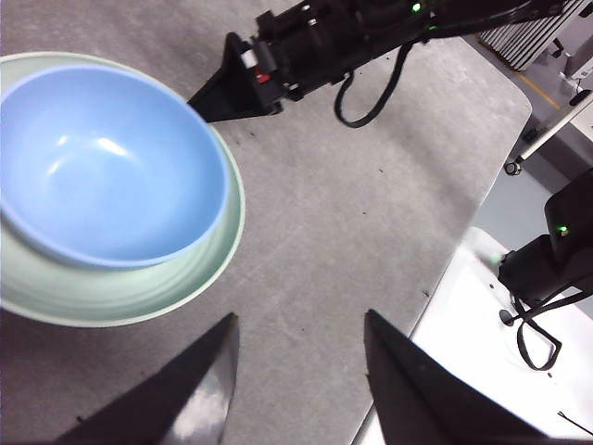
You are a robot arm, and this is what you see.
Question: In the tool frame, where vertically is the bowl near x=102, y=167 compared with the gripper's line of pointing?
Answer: 0.2 inches up

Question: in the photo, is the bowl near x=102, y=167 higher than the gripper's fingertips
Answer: yes

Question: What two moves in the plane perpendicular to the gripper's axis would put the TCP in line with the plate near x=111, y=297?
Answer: 4.5 inches left / 2.3 inches down

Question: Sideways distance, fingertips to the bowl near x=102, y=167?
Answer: 5.5 inches left

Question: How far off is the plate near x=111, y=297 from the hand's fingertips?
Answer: about 6.8 inches

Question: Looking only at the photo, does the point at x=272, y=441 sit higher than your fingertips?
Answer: no

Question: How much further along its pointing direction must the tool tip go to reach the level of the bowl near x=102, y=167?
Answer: about 7.2 inches

